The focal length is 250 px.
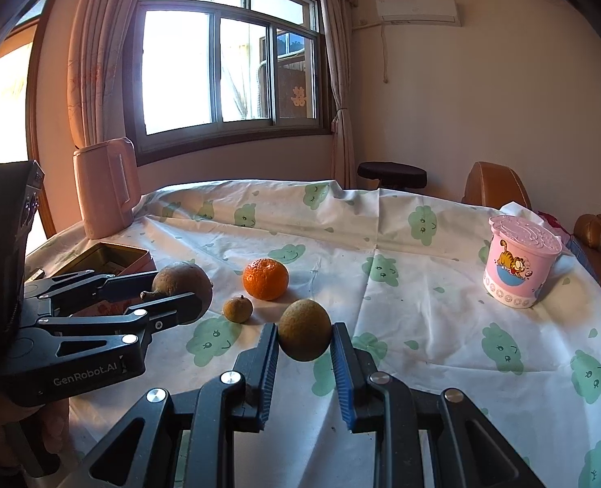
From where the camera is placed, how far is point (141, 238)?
407 mm

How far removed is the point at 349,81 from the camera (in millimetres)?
1965

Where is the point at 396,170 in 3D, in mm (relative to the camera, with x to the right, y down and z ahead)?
(780, -610, 1878)

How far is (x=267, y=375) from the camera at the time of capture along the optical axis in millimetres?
81

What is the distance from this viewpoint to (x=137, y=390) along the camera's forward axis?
0.14 m

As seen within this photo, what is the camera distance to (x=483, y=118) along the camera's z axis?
60.67 inches

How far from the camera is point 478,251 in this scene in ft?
0.96

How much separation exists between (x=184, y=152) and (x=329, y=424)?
4.735ft

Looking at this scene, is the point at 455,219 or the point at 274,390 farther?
the point at 455,219

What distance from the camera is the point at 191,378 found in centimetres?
16.0

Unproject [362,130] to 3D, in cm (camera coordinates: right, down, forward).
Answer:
(63.1, -118.5, 233.7)

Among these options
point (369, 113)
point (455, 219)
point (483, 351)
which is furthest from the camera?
point (369, 113)

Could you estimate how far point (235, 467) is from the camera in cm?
10.0

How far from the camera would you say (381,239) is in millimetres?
337

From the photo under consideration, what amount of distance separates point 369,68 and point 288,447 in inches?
108.54

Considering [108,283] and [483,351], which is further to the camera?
[483,351]

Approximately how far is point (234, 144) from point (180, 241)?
131.1cm

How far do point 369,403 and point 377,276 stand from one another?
21.7 centimetres

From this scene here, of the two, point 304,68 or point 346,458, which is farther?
point 304,68

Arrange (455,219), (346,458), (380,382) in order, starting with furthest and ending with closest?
(455,219)
(346,458)
(380,382)

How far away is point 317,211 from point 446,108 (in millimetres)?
2201

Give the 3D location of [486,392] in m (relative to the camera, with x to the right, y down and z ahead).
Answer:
(0.144, 0.110, 0.126)

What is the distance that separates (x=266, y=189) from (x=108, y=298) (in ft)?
1.09
